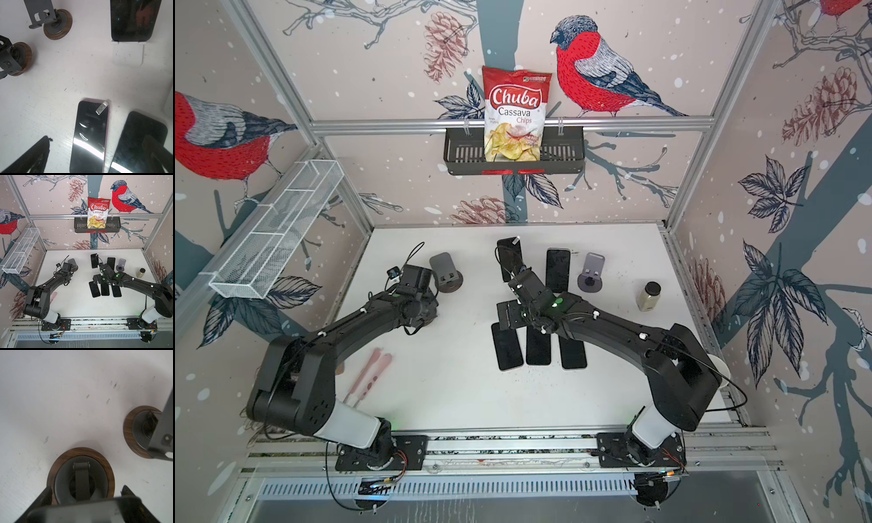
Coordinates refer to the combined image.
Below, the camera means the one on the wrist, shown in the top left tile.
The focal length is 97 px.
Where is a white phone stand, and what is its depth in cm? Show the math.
Pixel: (127, 52)
Opposite edges: (112, 52), (142, 53)
Apparent size = √((142 − 112)² + (53 − 52)²) = 30 px
True size ≈ 6.5 cm
Distance from the camera = focal length × true size ÷ apparent size = 97 × 6.5 ÷ 30 = 21.0 cm
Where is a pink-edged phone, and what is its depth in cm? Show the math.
Pixel: (90, 134)
Opposite edges: (73, 136), (106, 138)
Apparent size = √((106 − 73)² + (138 − 136)²) = 33 px
True size ≈ 7.3 cm
Distance from the camera = focal length × true size ÷ apparent size = 97 × 7.3 ÷ 33 = 21.5 cm
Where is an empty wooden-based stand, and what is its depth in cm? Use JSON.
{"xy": [22, 58], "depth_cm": 25.8}
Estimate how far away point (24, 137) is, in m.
0.25
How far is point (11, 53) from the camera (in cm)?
25.3
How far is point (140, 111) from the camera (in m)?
0.20
